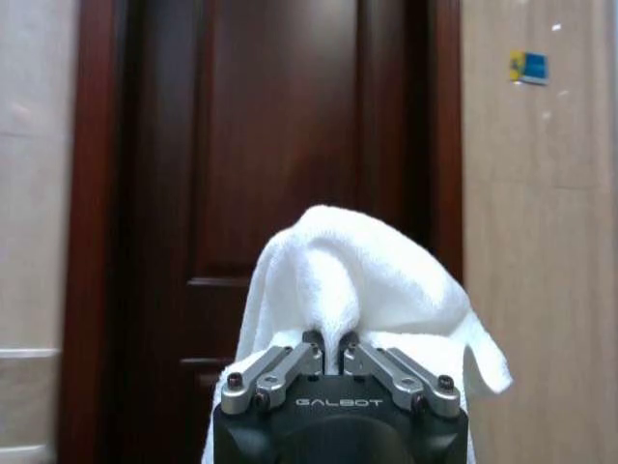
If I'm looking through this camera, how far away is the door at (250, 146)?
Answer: I'd estimate 0.75 m.
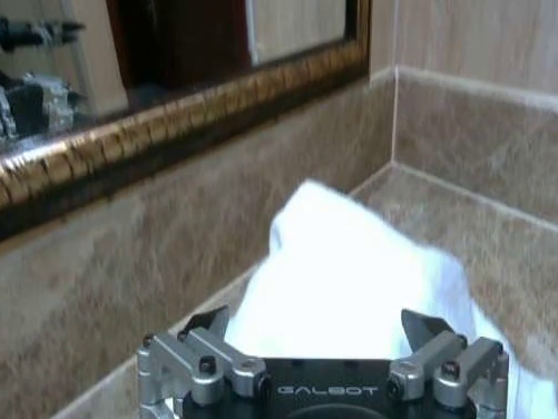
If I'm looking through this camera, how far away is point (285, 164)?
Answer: I'd estimate 0.42 m.
